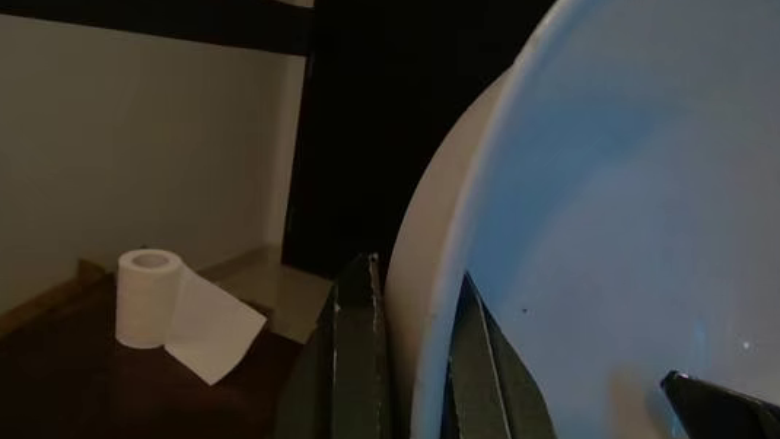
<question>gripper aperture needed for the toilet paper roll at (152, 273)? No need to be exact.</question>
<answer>65 millimetres</answer>
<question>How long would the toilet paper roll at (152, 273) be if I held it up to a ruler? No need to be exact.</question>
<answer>116 millimetres</answer>
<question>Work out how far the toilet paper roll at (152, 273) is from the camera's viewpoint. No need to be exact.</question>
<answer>661 millimetres</answer>
